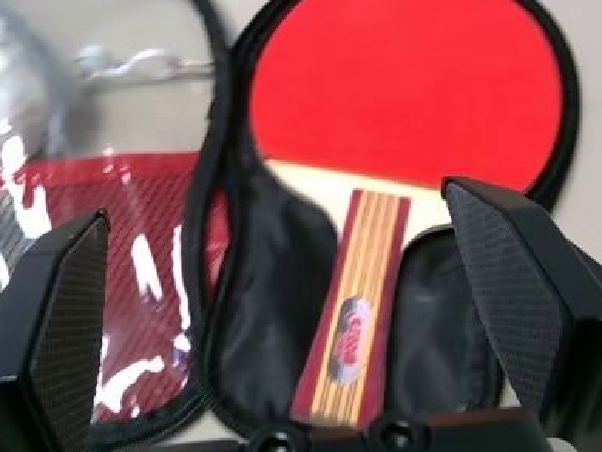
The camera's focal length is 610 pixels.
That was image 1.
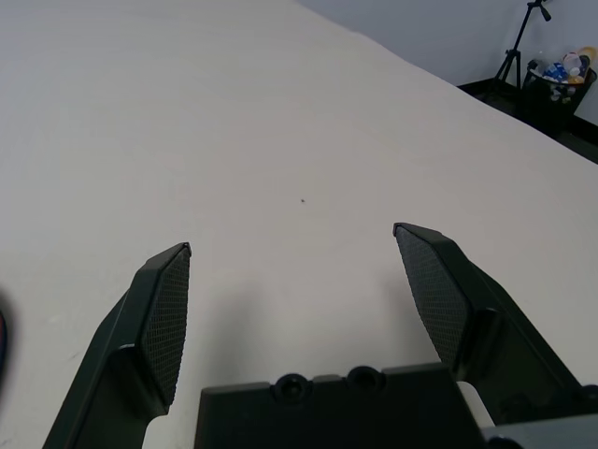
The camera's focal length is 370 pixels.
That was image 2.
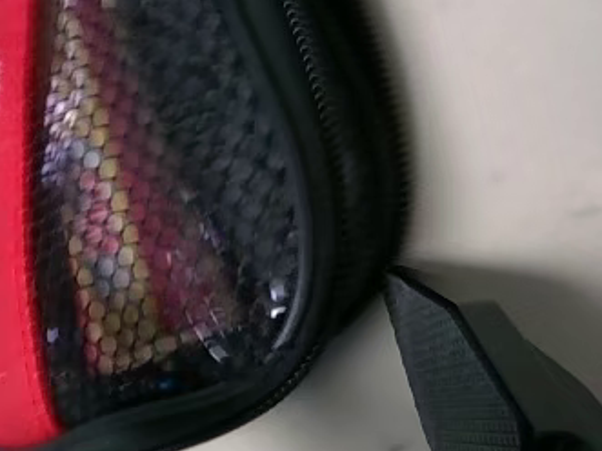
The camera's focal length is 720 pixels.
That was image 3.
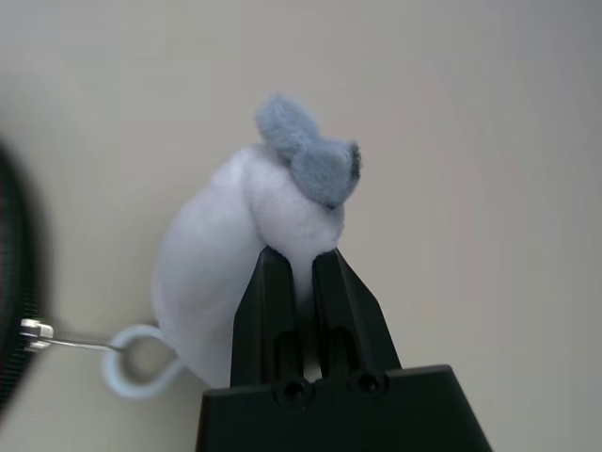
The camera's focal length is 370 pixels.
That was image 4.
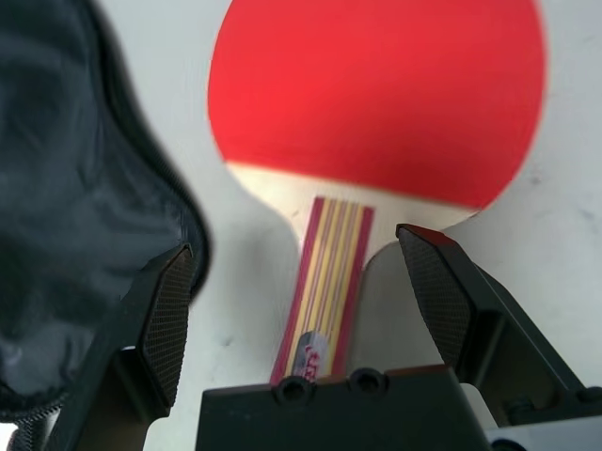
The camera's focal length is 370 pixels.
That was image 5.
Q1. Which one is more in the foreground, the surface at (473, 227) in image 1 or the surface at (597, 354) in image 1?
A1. The surface at (597, 354) in image 1.

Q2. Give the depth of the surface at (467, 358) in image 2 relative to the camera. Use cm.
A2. I'd estimate 9 centimeters.

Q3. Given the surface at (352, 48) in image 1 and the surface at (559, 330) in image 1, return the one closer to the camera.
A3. The surface at (559, 330) in image 1 sits closer.

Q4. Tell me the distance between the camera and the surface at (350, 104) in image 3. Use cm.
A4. Roughly 13 centimeters from the viewpoint.

